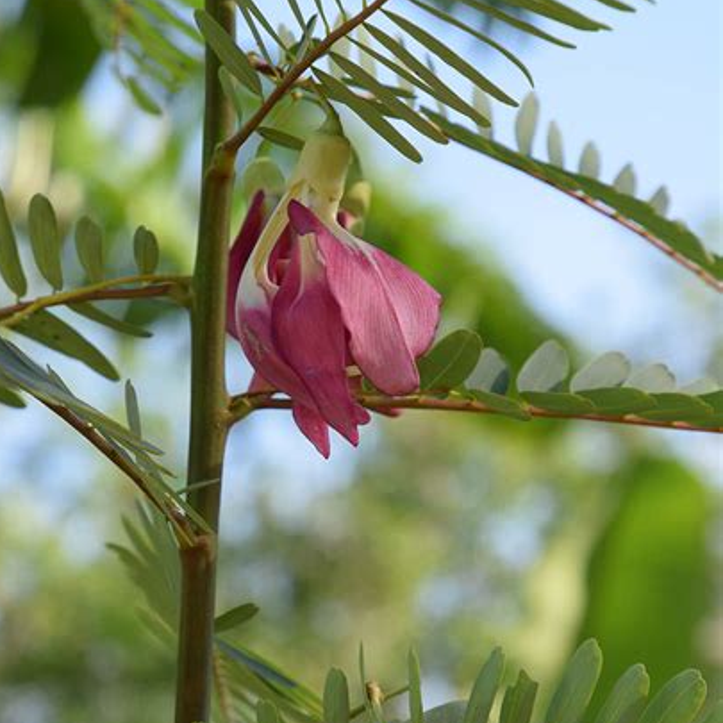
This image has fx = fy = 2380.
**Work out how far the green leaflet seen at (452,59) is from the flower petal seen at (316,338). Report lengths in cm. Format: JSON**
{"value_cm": 7.1}

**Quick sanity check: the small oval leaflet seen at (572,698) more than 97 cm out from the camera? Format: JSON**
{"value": false}

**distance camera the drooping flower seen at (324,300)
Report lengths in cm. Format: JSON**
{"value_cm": 55.5}

